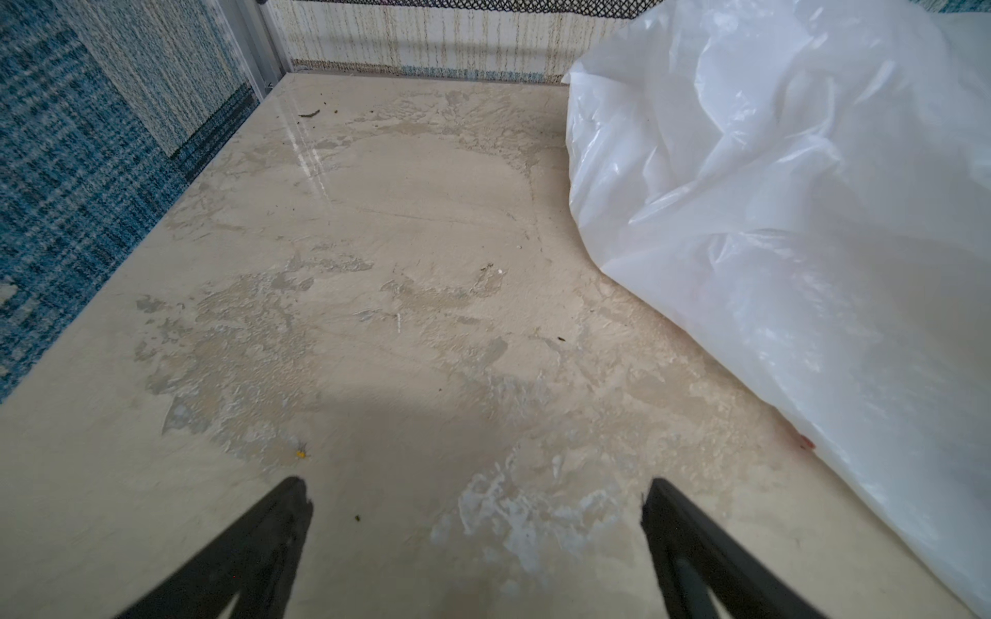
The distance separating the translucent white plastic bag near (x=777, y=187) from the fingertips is 16.4 centimeters.
